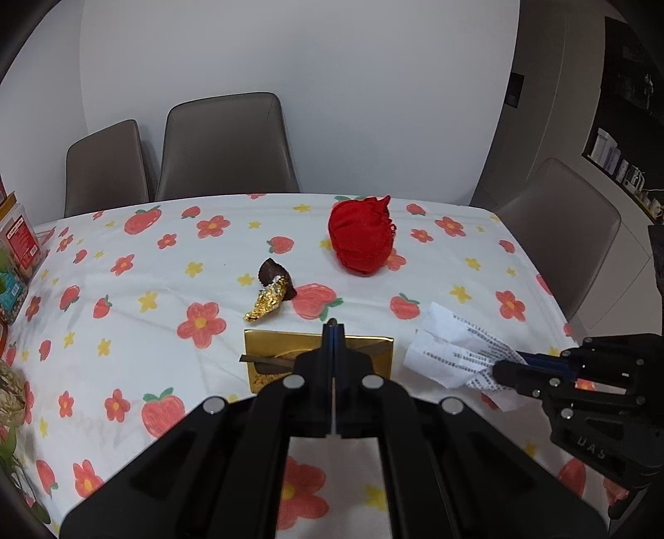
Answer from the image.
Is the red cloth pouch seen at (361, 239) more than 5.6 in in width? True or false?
false
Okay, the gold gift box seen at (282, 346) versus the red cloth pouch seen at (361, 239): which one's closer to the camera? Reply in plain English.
The closer one is the gold gift box.
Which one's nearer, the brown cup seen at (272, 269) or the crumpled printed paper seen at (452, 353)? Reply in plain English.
The crumpled printed paper is closer to the camera.
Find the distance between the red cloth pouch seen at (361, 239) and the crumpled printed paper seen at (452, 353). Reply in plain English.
Estimated: 5.9 in.
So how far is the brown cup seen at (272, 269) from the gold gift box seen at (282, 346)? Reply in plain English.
Just about 5.3 in.
